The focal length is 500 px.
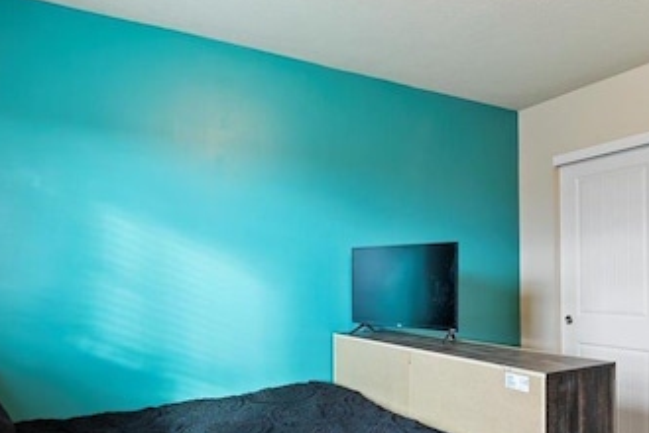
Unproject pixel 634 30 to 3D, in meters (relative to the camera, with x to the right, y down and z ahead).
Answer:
(1.56, -0.92, 2.44)

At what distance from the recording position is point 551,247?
335 cm

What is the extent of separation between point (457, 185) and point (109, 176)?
209 cm

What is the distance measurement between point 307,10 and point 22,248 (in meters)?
1.64

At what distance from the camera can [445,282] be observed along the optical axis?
2.21 m

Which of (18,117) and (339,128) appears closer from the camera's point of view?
(18,117)

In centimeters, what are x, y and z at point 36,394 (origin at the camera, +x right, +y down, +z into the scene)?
(-124, 80, 231)

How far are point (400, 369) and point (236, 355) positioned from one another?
36.3 inches

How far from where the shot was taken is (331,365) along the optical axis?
2.85 m

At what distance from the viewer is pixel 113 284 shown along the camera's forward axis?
2.47 meters

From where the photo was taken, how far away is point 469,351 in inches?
77.5

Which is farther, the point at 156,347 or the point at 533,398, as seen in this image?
the point at 156,347

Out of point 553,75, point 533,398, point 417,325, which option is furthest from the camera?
point 553,75

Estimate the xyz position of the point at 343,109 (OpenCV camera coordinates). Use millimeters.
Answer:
(138, -618, 3101)

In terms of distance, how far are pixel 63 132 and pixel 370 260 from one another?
1.54 meters

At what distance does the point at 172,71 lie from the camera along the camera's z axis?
272 centimetres

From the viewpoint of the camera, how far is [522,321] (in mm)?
3493

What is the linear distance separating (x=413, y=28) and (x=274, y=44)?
745 mm

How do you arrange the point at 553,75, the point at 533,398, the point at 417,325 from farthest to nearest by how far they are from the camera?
the point at 553,75, the point at 417,325, the point at 533,398

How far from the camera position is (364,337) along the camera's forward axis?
2.61 metres

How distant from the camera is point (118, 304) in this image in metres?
2.47

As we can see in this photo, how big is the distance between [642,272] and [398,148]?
167 centimetres
